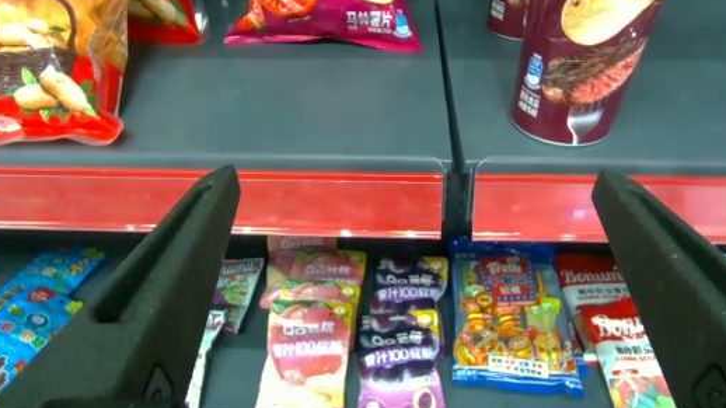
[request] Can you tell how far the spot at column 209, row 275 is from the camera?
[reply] ~10.4 cm.
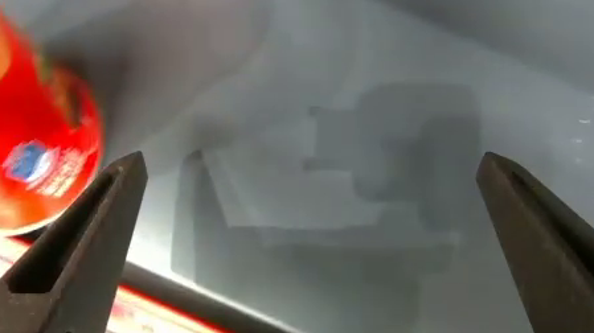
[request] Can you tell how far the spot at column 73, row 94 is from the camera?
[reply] ~15.3 cm.
